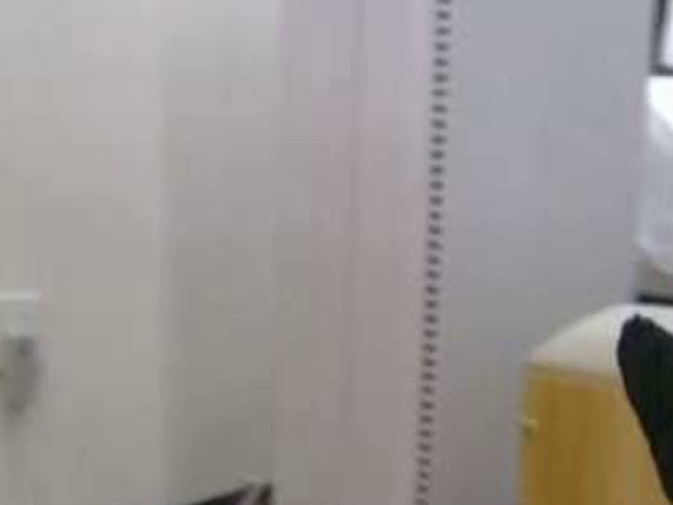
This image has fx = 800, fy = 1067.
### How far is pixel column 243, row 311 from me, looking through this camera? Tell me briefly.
I'd say 1560mm.

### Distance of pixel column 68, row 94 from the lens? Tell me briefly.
Depth: 1258mm.

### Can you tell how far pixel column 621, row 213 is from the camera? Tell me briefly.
Roughly 1283mm from the viewpoint.

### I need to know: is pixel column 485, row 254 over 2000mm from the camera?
no

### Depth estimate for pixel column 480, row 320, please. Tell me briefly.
The depth is 1058mm.

